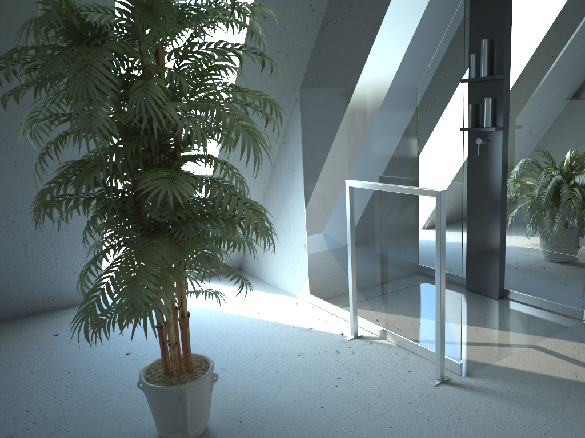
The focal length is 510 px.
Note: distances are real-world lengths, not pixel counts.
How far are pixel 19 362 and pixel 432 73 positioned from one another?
252 centimetres

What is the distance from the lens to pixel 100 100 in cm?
139

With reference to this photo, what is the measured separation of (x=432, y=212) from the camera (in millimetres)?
2303

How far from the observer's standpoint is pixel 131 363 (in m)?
2.59

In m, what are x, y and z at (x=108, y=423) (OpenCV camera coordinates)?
(-0.75, 0.84, 2.07)

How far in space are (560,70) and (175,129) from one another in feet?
7.01

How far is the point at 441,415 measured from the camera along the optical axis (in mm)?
2004

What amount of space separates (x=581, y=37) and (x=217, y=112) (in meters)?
2.13

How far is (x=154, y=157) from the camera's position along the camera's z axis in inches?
69.5

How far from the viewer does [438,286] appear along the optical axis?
216 centimetres

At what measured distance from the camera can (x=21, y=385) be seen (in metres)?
2.42

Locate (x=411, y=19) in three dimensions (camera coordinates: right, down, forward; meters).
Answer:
(0.52, -0.89, 2.24)

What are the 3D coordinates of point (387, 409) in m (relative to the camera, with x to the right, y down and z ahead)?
(0.39, 0.78, 2.06)

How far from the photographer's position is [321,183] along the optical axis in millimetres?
3004

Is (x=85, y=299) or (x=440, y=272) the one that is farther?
(x=440, y=272)

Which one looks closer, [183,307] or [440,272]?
[183,307]

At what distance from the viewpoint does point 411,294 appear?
250 centimetres

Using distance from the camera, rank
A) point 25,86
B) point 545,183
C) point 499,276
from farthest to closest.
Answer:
point 499,276 → point 545,183 → point 25,86

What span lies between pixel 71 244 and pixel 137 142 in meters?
1.63

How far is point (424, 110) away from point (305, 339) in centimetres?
135

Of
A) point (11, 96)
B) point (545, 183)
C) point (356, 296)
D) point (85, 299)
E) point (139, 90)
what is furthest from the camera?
point (545, 183)

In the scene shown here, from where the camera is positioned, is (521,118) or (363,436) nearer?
(363,436)

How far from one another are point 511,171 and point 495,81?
1.80 ft
